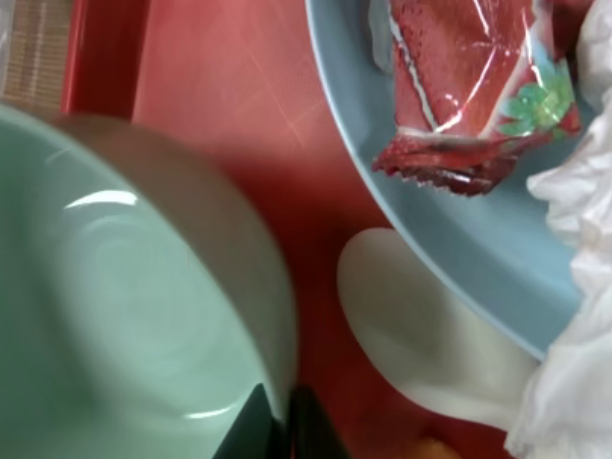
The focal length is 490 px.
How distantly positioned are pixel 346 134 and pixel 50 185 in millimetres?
81

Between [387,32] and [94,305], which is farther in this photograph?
[94,305]

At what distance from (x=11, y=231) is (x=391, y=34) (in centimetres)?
11.2

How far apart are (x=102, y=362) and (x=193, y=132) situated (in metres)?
0.07

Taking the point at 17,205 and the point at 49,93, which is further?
the point at 49,93

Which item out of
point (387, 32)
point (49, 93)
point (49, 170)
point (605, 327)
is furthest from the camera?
point (49, 93)

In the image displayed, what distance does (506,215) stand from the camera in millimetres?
106

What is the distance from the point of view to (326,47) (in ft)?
0.33

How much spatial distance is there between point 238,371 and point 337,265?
38 millimetres

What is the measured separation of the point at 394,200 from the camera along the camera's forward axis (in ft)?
0.32

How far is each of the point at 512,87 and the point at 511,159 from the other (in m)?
0.01

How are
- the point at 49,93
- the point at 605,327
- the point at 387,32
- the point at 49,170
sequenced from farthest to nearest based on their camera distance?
the point at 49,93 > the point at 49,170 > the point at 387,32 > the point at 605,327

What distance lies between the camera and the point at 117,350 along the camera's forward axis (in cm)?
14.1

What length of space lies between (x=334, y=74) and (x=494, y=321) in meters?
0.06

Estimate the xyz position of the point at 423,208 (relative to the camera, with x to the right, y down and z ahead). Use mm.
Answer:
(24, -4, 101)

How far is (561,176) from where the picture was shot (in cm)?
7.2

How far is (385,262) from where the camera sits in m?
0.12

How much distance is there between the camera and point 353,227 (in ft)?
0.41

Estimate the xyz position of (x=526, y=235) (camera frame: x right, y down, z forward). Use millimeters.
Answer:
(46, 1, 104)

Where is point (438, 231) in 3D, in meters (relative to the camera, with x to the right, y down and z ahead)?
(0.027, 0.000, 0.101)

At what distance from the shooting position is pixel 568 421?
2.60 inches

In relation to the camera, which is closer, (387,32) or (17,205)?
(387,32)

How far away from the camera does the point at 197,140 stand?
5.67 inches
